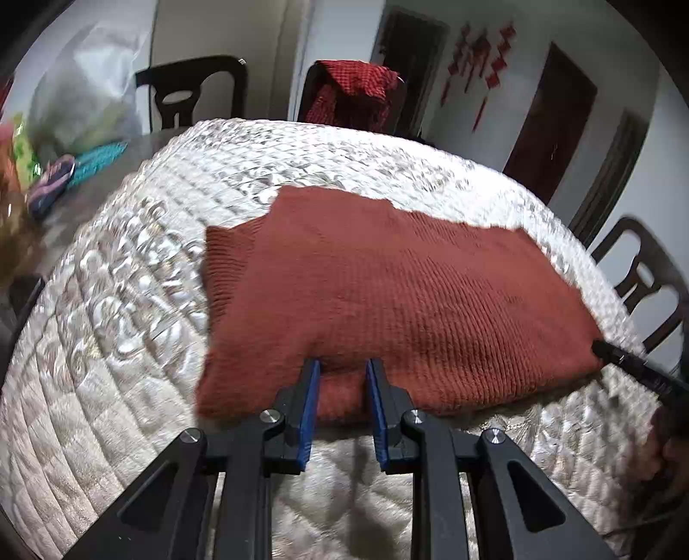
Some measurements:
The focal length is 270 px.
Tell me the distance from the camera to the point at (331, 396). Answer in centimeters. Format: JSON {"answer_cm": 11.7}
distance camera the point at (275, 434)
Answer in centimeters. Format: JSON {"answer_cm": 7.3}
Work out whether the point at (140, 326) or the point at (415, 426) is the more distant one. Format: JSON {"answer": "point at (140, 326)"}
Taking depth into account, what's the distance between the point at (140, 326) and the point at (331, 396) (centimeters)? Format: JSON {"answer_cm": 12.3}
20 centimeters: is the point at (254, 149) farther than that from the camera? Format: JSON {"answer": true}
